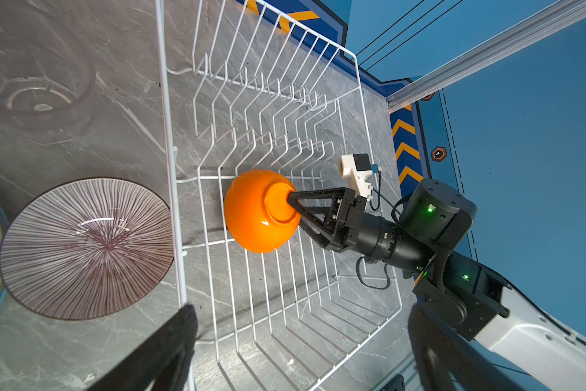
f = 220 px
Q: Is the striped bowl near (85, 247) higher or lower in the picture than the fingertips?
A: In the picture, the striped bowl near (85, 247) appears higher than the fingertips.
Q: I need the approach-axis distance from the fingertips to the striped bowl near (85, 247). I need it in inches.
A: Close to 4.7 inches.
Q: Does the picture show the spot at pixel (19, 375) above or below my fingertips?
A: In the picture, the spot at pixel (19, 375) is below the fingertips.
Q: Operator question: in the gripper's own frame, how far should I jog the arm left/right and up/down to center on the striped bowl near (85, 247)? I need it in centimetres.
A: It's 22.4 centimetres left and 6.1 centimetres down in the gripper's frame.
